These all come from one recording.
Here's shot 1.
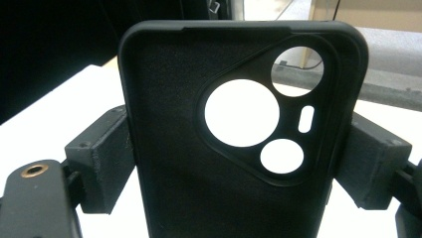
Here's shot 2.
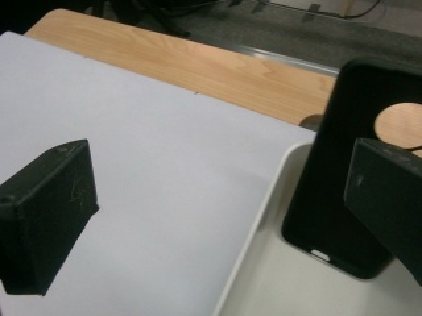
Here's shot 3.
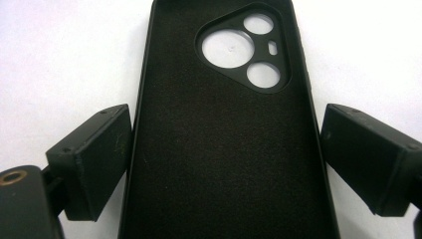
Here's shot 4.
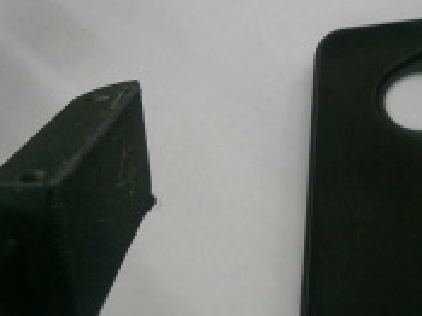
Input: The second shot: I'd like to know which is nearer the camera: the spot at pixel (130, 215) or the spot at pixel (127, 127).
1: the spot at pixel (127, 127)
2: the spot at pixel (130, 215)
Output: 2: the spot at pixel (130, 215)
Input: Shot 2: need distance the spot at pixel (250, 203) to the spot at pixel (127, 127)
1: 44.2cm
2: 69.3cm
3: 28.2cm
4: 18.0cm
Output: 4: 18.0cm
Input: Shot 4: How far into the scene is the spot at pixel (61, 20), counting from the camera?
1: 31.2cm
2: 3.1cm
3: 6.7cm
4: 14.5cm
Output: 1: 31.2cm
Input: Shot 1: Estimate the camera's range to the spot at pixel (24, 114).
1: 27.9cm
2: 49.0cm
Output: 2: 49.0cm
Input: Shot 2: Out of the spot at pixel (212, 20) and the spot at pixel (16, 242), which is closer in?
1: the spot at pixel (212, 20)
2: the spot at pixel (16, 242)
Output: 2: the spot at pixel (16, 242)
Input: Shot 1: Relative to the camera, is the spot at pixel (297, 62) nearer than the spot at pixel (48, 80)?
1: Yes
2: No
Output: 2: No
